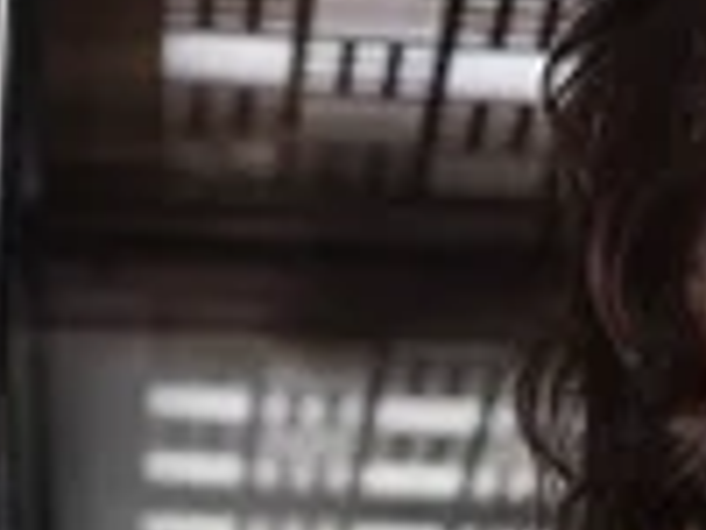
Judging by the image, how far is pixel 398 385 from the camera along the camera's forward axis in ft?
14.0

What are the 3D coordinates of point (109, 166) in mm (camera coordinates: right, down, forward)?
(-206, -84, 3404)

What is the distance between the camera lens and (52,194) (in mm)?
3522

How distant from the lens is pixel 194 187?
3.53 m

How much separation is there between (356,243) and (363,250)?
2cm

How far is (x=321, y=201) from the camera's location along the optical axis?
3617 mm

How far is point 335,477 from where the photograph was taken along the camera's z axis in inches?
181

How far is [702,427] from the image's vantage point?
61.4 inches

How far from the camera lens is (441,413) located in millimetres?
4407

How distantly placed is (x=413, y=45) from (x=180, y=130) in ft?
0.78

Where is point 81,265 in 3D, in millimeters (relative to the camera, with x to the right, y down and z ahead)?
(-250, 0, 3698)

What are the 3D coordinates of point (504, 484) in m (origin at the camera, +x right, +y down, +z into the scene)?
(0.18, 0.26, 4.66)

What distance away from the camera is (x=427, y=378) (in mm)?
4229

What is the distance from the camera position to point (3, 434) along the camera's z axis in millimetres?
1850
